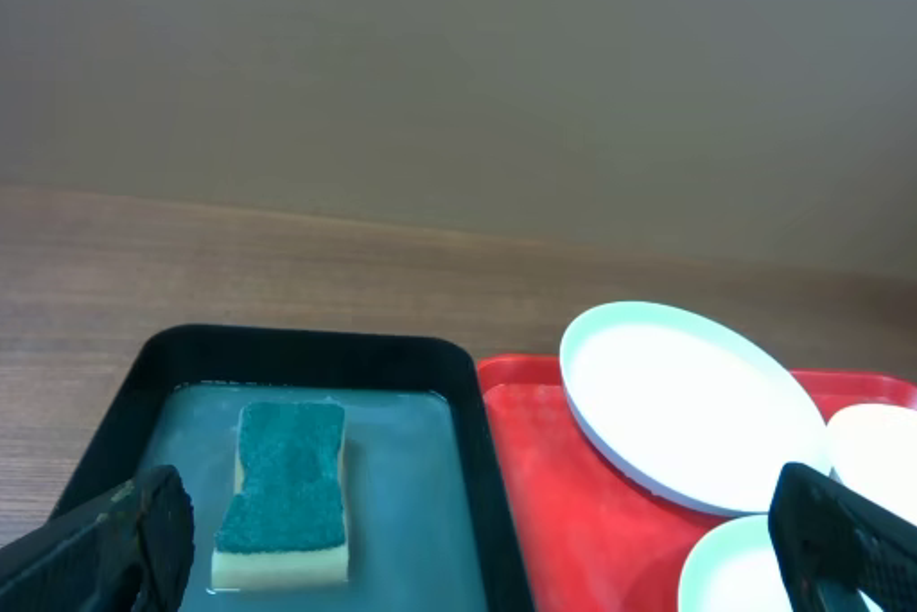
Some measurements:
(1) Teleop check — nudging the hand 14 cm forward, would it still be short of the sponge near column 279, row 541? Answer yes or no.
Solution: no
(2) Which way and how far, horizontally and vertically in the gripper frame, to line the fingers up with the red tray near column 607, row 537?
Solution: right 6.7 cm, down 18.2 cm
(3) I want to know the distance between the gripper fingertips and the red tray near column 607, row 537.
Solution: 24.5 cm
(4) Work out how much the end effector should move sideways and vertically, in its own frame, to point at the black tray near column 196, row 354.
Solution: left 16.8 cm, down 11.3 cm
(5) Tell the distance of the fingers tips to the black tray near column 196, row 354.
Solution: 29.9 cm
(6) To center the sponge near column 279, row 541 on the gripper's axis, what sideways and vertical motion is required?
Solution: left 8.4 cm, down 12.8 cm
